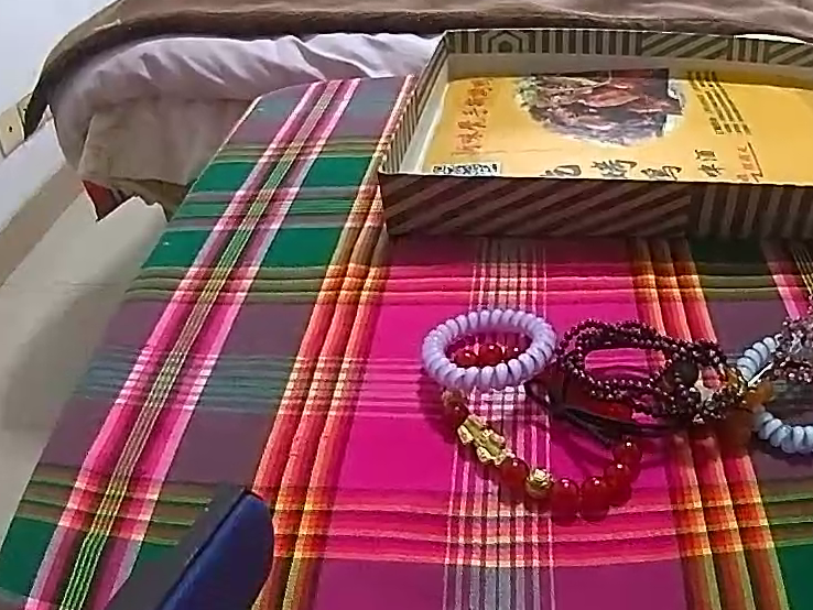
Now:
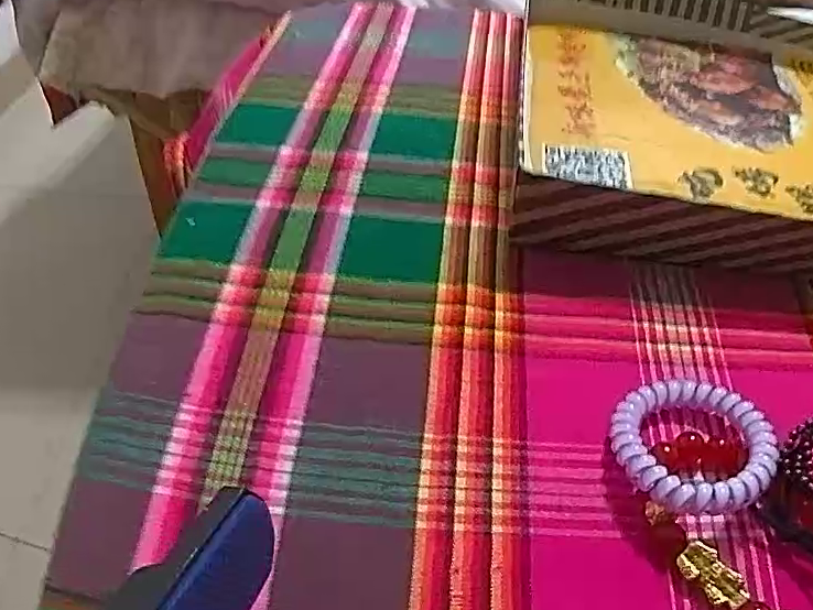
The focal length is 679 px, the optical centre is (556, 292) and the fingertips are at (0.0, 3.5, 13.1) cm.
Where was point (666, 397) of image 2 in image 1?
[476, 321]
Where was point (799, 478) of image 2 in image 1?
[572, 370]
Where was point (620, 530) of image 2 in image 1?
[424, 413]
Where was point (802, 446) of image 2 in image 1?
[577, 344]
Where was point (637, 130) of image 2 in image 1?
[516, 144]
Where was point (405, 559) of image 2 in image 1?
[265, 434]
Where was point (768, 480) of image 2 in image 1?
[535, 368]
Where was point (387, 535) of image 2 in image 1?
[256, 419]
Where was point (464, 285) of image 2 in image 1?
[347, 265]
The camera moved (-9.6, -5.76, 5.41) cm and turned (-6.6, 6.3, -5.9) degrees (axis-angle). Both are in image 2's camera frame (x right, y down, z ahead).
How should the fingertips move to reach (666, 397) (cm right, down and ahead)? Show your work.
Match in image 1: (476, 321)
Lens distortion: small
With the camera's turn undone = (476, 321) rotated by (6.6, -6.3, 5.9) degrees = (400, 230)
Parallax in x = 400 - 666 = -266 px
Pixels from centre = 400 - 556 = -156 px
Depth = (focal length * move right - pixels from centre * move ahead) / parallax = (679 * (-9.6) - (-156) * 5.41) / (-266) = (-6518.4 - (-843.96)) / (-266) = -5674.44 / (-266) = 21.3 cm
Right of the camera = (x - centre x) * depth / focal length = (666 - 556) * 21.3 / 679 = 3.5 cm
Down from the camera = (y - centre y) * depth / focal length = (397 - 292) * 21.3 / 679 = 3.3 cm
From the fingertips = (right, down, depth) - fingertips = (3.5, 3.3, 21.3) - (0.0, 3.5, 13.1) = (3.5, -0.2, 8.2) cm
Would the fingertips close on that exact spot? no
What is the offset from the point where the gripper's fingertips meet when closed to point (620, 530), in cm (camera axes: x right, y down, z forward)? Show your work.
Match in image 1: (424, 413)
Lens distortion: small
With the camera's turn undone = (424, 413) rotated by (6.6, -6.3, 5.9) degrees = (339, 318)
Parallax in x = 339 - 620 = -281 px
Pixels from centre = 339 - 556 = -217 px
Depth = (focal length * move right - pixels from centre * move ahead) / parallax = (679 * (-9.6) - (-217) * 5.41) / (-281) = (-6518.4 - (-1173.97)) / (-281) = -5344.43 / (-281) = 19.0 cm
Right of the camera ~ 1.9 cm
Down from the camera ~ 7.0 cm
From the fingertips = (right, down, depth) - fingertips = (1.9, 7.0, 19.0) - (0.0, 3.5, 13.1) = (1.9, 3.5, 5.9) cm
Would the fingertips close on that exact spot? no
